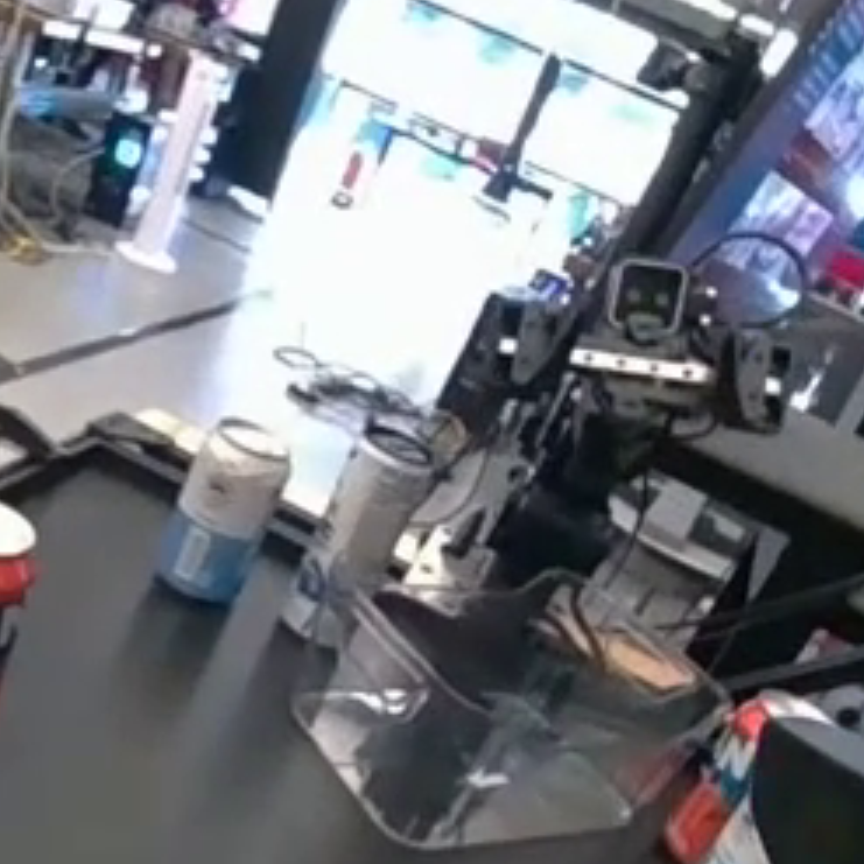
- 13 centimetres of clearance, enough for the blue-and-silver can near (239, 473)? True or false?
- True.
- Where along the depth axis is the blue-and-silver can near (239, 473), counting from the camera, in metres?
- 0.776 metres.
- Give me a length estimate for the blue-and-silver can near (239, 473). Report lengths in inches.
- 5.1 inches.
